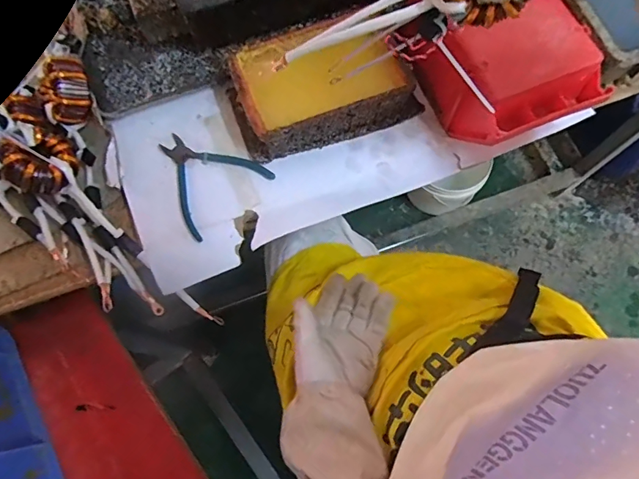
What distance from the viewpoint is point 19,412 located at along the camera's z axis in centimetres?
54.3

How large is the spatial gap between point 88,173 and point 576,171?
4.004 ft

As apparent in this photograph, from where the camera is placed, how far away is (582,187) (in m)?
1.423

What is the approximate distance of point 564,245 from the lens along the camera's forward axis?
4.458 ft

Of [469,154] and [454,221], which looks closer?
[469,154]

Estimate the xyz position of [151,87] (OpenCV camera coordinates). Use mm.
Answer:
(-230, -209, 621)

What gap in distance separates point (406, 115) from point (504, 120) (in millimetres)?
126

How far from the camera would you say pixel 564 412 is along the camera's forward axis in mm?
246

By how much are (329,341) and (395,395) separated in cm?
9.5

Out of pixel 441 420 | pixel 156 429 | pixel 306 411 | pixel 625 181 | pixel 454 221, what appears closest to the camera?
pixel 441 420

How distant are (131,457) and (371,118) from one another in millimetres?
517

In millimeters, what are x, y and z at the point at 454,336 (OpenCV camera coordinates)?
(133, 95, 446)

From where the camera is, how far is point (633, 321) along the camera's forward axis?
129.1cm

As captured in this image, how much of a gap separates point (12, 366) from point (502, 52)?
685mm

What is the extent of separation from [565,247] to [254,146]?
1.138 meters

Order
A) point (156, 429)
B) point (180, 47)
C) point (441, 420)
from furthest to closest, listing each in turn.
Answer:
point (180, 47), point (156, 429), point (441, 420)

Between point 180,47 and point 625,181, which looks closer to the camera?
point 180,47

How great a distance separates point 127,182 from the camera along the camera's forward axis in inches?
22.51

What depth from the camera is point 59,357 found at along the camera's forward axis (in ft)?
1.925

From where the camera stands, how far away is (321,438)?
1.343ft

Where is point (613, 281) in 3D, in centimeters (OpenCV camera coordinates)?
(87.0, 12.4, 134.1)

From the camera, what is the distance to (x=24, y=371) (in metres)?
0.572
